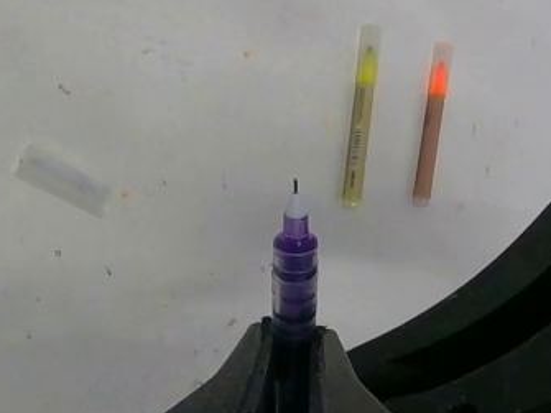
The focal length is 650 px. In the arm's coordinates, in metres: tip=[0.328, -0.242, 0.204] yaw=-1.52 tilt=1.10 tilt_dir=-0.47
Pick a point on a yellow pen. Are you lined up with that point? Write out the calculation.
Yellow pen: at (370, 33)
Spot straight below the gripper: (297, 340)
Error right in the image ≈ 0.214 m
Error up in the image ≈ 0.171 m
Image right, in the arm's axes = (cos(yaw), sin(yaw)) = (cos(-1.52), sin(-1.52)) = (0.051, -0.999)
Image up, in the arm's axes = (-sin(yaw), cos(yaw)) = (0.999, 0.051)
Move = error right × image right + error up × image up = 0.214 × (0.051, -0.999) + 0.171 × (0.999, 0.051) = (0.182, -0.205) m
Goal = tip + move = (0.328, -0.242) + (0.182, -0.205) = (0.510, -0.447) m
Length of the move = √(0.182² + (-0.205)²) = 0.274 m
Lined up (within 0.02 m)? 0.274 ≥ 0.02, so no
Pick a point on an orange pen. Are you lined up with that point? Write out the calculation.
Orange pen: at (444, 50)
Spot straight below the gripper: (297, 340)
Error right in the image ≈ 0.292 m
Error up in the image ≈ 0.178 m
Image right, in the arm's axes = (cos(yaw), sin(yaw)) = (cos(-1.52), sin(-1.52)) = (0.051, -0.999)
Image up, in the arm's axes = (-sin(yaw), cos(yaw)) = (0.999, 0.051)
Move = error right × image right + error up × image up = 0.292 × (0.051, -0.999) + 0.178 × (0.999, 0.051) = (0.193, -0.283) m
Goal = tip + move = (0.328, -0.242) + (0.193, -0.283) = (0.521, -0.525) m
Length of the move = √(0.193² + (-0.283)²) = 0.343 m
Lined up (within 0.02 m)? 0.343 ≥ 0.02, so no
